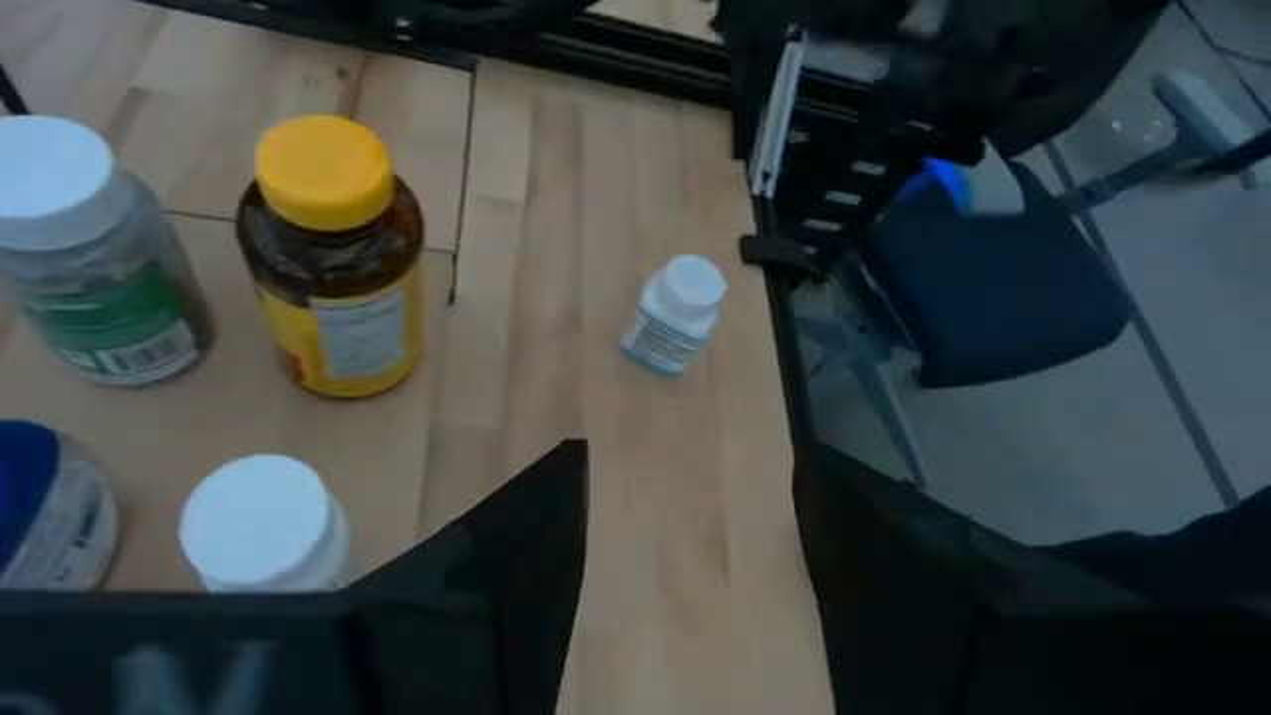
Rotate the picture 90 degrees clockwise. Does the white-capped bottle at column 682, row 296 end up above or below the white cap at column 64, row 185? below
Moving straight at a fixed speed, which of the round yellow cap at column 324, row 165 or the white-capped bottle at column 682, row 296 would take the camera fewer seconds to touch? the round yellow cap
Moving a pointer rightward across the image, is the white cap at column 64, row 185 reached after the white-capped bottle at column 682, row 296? no
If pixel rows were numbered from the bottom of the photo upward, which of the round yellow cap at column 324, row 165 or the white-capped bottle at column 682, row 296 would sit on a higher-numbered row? the round yellow cap
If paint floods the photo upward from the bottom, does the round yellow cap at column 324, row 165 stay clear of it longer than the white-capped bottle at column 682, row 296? yes
